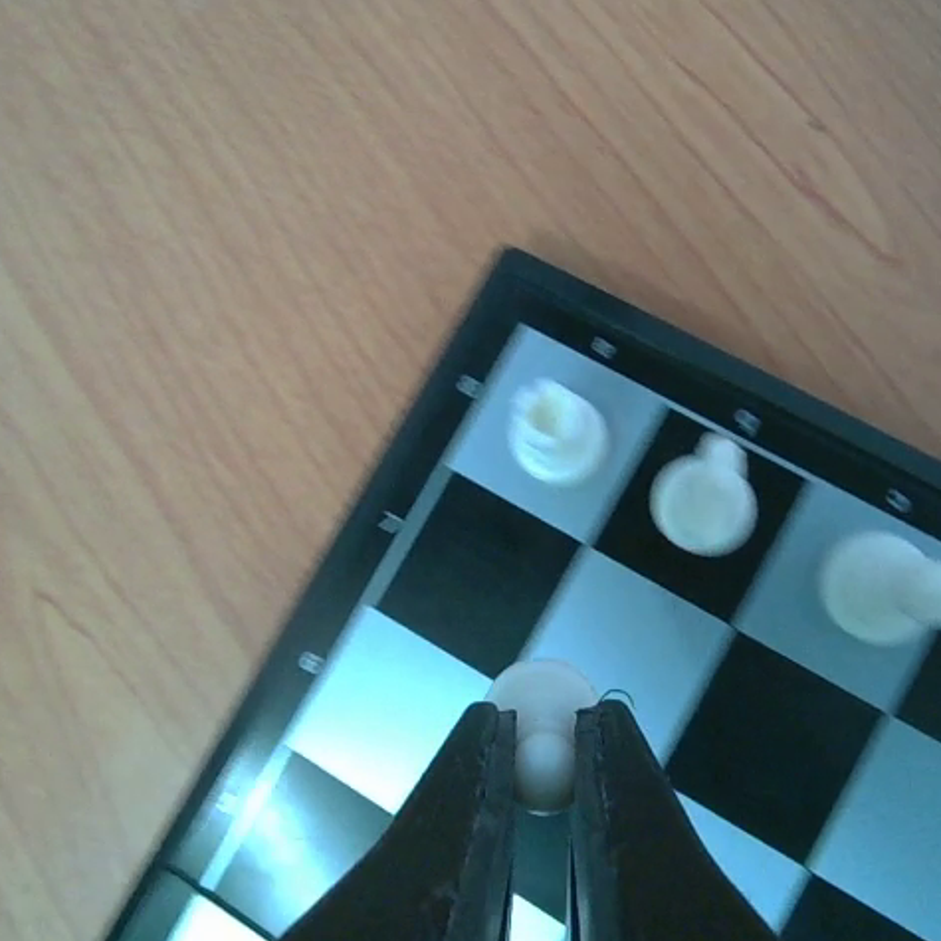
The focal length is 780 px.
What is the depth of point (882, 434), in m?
0.15
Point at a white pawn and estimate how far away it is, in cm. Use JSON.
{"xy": [886, 591], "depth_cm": 12.6}
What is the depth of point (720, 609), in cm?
14.6
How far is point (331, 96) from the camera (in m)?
0.19
